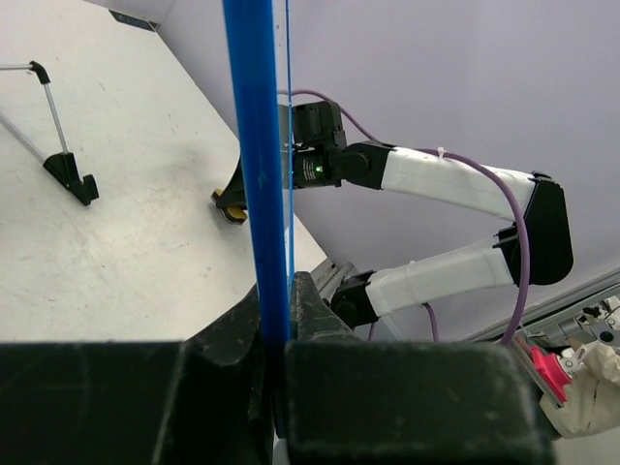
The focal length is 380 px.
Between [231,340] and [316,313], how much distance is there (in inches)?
1.02

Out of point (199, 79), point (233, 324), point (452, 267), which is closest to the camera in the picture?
point (233, 324)

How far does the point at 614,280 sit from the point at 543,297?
120 millimetres

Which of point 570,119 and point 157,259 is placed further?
point 570,119

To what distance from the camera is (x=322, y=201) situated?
0.892m

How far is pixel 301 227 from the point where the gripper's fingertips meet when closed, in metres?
0.705

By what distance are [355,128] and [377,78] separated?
0.353 ft

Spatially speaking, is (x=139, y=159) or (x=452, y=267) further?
(x=139, y=159)

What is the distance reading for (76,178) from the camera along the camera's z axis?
470 millimetres

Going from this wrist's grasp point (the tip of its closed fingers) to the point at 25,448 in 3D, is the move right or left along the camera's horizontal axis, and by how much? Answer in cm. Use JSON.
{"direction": "left", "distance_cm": 1.6}

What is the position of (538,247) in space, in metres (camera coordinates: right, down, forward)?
(0.277, 0.013, 0.443)

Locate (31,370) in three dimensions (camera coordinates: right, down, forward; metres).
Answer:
(-0.024, 0.012, 0.033)

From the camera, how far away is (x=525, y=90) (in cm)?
67.9

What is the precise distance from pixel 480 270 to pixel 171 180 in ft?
1.601

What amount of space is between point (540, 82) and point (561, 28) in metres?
0.087

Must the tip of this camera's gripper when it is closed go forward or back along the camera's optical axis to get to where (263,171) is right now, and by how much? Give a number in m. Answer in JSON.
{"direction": "back", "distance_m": 0.084}

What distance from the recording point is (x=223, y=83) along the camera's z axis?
91.3cm

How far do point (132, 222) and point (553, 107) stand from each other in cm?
72.8

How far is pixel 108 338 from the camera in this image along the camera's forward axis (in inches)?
16.02

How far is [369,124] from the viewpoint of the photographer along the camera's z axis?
80.6 centimetres

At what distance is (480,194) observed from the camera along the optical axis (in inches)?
18.51

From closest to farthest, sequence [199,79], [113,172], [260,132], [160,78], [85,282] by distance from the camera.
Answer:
[260,132]
[85,282]
[113,172]
[160,78]
[199,79]

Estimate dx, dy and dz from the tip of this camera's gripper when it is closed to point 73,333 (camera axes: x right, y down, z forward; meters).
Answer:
(-0.229, 0.083, 0.235)

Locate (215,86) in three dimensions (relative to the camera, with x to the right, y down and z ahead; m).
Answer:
(-0.212, -0.364, 0.923)

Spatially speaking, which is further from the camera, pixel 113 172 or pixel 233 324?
pixel 113 172

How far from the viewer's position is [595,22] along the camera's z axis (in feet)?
2.036

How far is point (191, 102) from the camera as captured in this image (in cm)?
82.2
